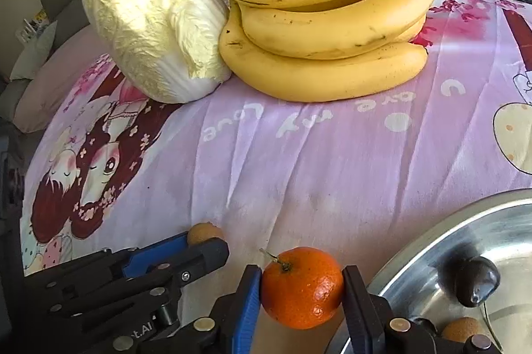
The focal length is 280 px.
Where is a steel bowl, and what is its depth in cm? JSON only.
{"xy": [518, 197], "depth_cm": 11.0}
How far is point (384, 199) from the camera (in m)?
0.16
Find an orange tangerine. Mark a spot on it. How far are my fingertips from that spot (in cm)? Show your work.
Where the fingertips would meet: at (300, 275), depth ≈ 12.9 cm
Orange tangerine: at (302, 287), depth ≈ 10.3 cm
Forward = object depth - fingertip depth = 10.3 - 12.9 = -2.6 cm
Right of the fingertips ≈ 0.1 cm
Down from the fingertips ≈ -0.2 cm
Straight-line distance = √(forward² + right² + down²) = √((-2.6)² + 0.1² + (-0.2)²) = 2.6 cm
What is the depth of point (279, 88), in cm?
20.2
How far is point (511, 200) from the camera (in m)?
0.11
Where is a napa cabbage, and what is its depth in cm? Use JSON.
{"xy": [154, 17], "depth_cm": 14.0}
